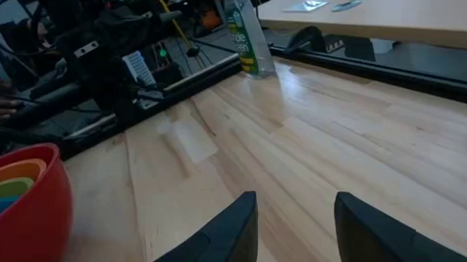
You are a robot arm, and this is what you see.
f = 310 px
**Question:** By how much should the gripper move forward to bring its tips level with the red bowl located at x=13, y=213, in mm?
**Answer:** Roughly 147 millimetres.

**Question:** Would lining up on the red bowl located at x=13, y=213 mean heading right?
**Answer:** no

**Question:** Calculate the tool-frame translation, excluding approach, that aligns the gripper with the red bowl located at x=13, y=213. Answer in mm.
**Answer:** 239 millimetres left and 96 millimetres down.

